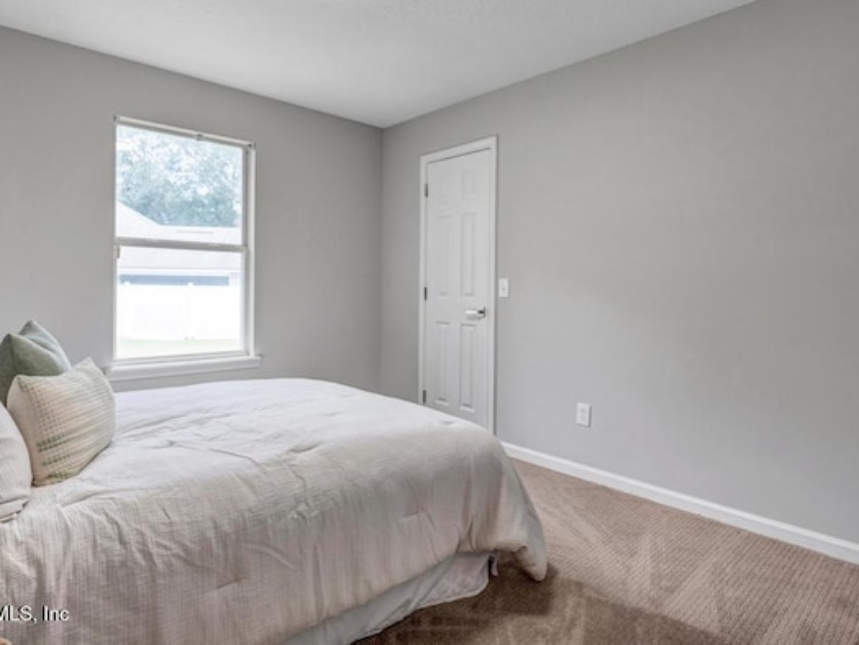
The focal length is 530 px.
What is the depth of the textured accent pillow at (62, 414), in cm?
143.5
